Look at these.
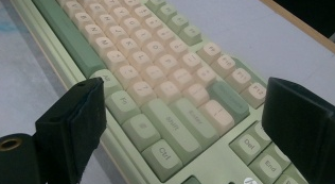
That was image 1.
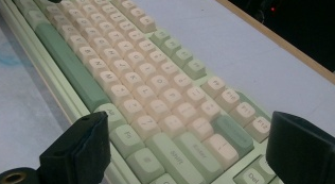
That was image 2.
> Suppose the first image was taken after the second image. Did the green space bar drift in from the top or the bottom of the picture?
The bottom
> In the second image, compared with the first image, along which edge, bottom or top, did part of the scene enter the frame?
Top
